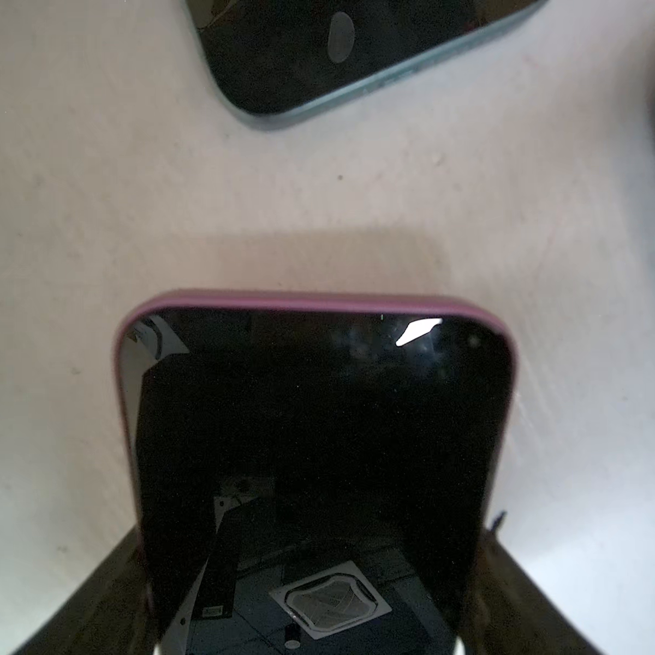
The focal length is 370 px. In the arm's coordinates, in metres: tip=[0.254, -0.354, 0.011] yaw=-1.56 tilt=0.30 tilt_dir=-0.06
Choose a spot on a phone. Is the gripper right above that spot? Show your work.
Phone: at (298, 55)
Going straight down, the gripper lands at: (307, 526)
Gap right in the picture ≈ -0.002 m
Gap up in the picture ≈ 0.103 m
Picture right, in the arm's axes = (cos(yaw), sin(yaw)) = (cos(-1.56), sin(-1.56)) = (0.011, -1.000)
Picture up, in the arm's axes = (-sin(yaw), cos(yaw)) = (1.000, 0.011)
Move = gap right × picture right + gap up × picture up = -0.002 × (0.011, -1.000) + 0.103 × (1.000, 0.011) = (0.103, 0.003) m
Goal = tip + move = (0.254, -0.354) + (0.103, 0.003) = (0.357, -0.351) m
Length of the move = √(0.103² + 0.003²) = 0.103 m
Lined up (within 0.02 m)? 0.103 ≥ 0.02, so no
